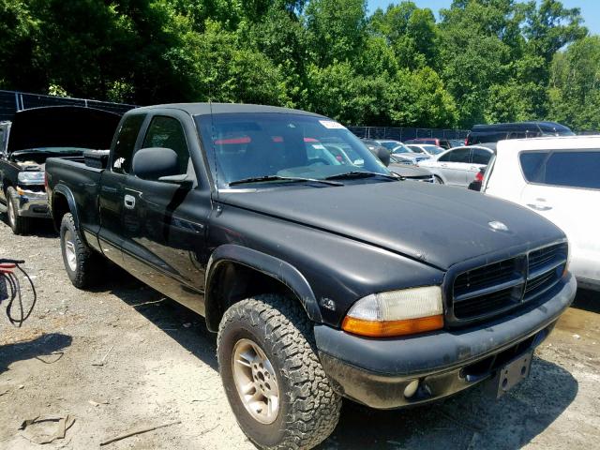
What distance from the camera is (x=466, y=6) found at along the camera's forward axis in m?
69.1

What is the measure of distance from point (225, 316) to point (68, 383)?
151 centimetres

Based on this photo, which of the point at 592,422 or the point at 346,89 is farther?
the point at 346,89

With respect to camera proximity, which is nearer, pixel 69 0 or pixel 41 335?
pixel 41 335

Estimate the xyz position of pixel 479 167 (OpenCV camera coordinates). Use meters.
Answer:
(4.22, -1.35, 11.26)

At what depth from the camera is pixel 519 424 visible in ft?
9.52

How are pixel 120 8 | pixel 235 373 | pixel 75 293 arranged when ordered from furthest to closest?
pixel 120 8
pixel 75 293
pixel 235 373

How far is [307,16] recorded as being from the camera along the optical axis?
37.3m

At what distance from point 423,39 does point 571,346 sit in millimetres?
56399

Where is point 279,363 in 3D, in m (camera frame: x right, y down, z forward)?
(-0.10, 0.67, 2.32)

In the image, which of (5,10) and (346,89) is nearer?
(5,10)

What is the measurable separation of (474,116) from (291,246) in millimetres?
52415

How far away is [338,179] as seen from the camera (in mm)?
3273

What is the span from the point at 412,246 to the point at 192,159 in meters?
1.64

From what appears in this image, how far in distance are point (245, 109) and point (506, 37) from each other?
70398 mm

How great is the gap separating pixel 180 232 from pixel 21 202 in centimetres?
552

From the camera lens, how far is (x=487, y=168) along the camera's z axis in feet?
18.4

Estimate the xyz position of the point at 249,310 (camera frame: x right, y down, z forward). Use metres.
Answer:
(-0.27, 0.45, 2.53)

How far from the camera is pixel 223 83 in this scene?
2291 centimetres

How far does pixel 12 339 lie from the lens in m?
4.04

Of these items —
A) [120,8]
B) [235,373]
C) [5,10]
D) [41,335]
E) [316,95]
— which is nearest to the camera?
[235,373]

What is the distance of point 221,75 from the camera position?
23078 millimetres

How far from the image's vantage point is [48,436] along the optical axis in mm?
2801
